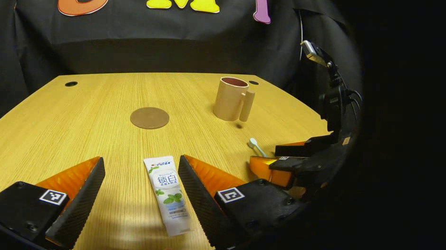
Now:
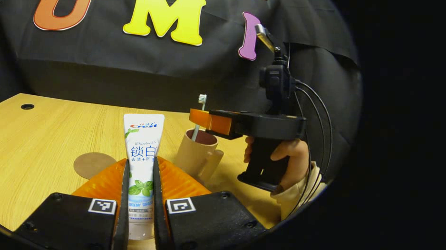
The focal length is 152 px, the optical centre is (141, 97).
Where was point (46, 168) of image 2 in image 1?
[107, 123]
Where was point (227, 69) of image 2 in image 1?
[246, 32]
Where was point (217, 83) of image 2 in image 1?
[239, 44]
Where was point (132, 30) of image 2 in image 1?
[155, 5]
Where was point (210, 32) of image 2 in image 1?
[225, 1]
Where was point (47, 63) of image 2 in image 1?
[82, 43]
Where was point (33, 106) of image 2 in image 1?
[76, 83]
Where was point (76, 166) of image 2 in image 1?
[132, 120]
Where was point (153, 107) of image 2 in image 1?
[185, 70]
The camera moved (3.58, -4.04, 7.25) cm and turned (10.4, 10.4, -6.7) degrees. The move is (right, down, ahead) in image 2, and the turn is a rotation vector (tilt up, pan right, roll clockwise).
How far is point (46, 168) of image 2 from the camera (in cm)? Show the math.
Match in image 1: (107, 123)
Lens distortion: too large to triangulate
Estimated depth ≈ 21.0 cm
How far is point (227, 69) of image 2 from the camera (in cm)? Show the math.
Match in image 1: (246, 32)
Lens distortion: too large to triangulate
Estimated depth ≈ 61.0 cm
